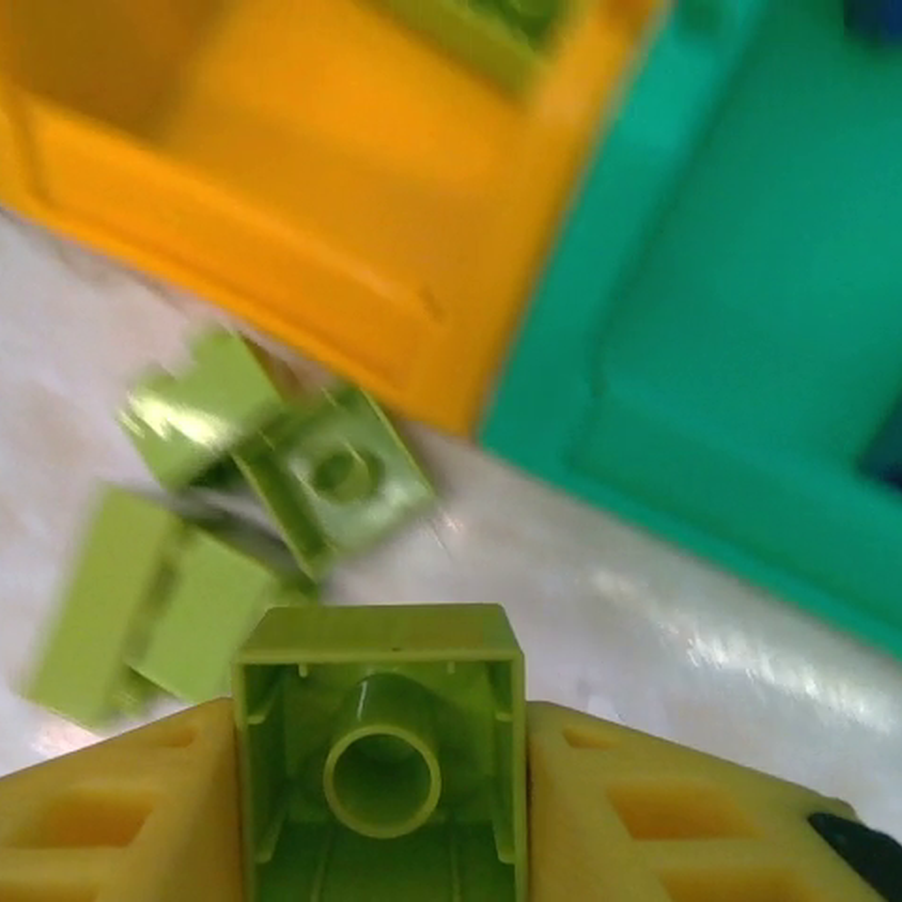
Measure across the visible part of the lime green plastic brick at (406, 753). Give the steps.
Physical size ≈ 3.0 cm
Edge pixels: (241, 753), (523, 753)
Size in pixels = 523 - 241 = 282 px
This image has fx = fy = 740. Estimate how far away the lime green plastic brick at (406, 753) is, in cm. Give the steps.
Distance = focal length × physical size / size in pixels = 740 × 3.0 / 282 = 7.9 cm
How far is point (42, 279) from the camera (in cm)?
19.5
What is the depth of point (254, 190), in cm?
18.0
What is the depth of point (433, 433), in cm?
17.2
